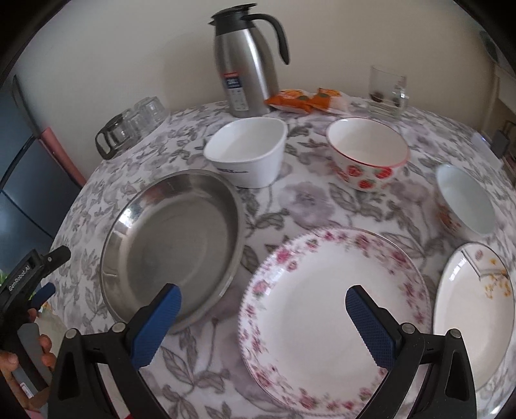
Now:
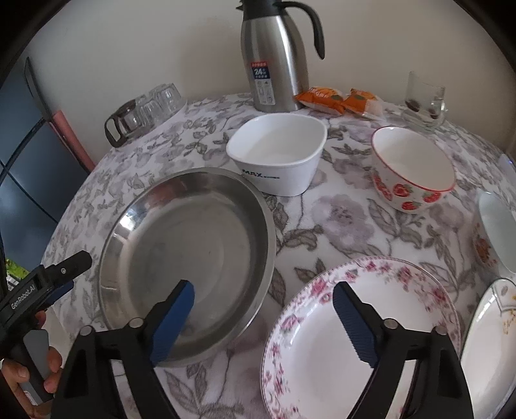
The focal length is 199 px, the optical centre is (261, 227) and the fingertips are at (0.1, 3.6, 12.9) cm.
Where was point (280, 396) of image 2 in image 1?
[258, 354]
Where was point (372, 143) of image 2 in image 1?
[327, 134]
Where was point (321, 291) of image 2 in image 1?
[286, 259]
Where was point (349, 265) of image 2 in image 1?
[307, 235]
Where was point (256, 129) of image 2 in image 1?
[229, 133]
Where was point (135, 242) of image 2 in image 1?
[132, 237]
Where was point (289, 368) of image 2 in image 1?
[265, 330]
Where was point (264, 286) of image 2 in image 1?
[236, 259]
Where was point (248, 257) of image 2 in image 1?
[226, 241]
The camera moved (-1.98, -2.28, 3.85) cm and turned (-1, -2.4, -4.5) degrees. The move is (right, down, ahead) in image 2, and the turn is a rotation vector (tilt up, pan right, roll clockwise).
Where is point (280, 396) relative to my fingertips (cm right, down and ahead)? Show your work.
In image 1: (258, 354)
Lens distortion: too large to triangulate
Depth ≈ 11.3 cm
Right of the camera ≈ 1.4 cm
Down from the camera ≈ 13.3 cm
From the fingertips = (right, down, depth) - fingertips = (1.4, 13.3, 11.3) - (0.1, 3.6, 12.9) = (1.3, 9.7, -1.6) cm
Would closing now pinch that exact spot? no
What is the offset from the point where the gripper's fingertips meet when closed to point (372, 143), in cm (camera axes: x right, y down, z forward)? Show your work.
In image 1: (327, 134)
Lens distortion: too large to triangulate
Depth ≈ 17.6 cm
Right of the camera ≈ 11.9 cm
Down from the camera ≈ -9.1 cm
From the fingertips = (right, down, depth) - fingertips = (11.9, -9.1, 17.6) - (0.1, 3.6, 12.9) = (11.8, -12.7, 4.7) cm
Would closing now pinch that exact spot? no
